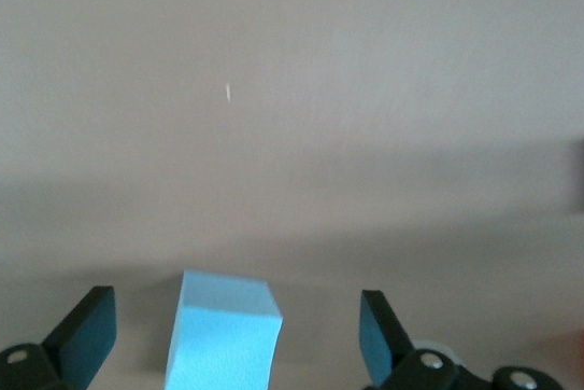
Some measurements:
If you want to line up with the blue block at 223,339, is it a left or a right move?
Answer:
left
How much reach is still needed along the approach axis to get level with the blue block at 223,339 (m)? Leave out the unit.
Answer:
0.046
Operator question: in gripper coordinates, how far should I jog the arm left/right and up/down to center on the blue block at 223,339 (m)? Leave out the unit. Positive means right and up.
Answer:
[-0.011, -0.036]
